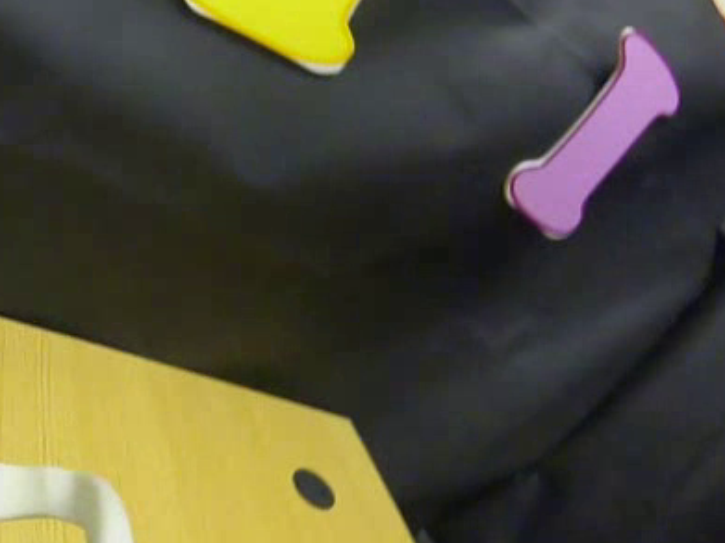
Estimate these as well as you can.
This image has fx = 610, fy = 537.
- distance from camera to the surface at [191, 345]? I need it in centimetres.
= 52.9
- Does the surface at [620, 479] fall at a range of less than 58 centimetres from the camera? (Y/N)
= N
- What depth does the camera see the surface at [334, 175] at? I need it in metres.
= 0.485
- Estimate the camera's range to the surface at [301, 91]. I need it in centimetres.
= 43.4
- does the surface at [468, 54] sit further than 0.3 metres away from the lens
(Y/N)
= Y
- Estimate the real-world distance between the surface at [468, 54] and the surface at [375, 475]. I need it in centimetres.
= 51.8
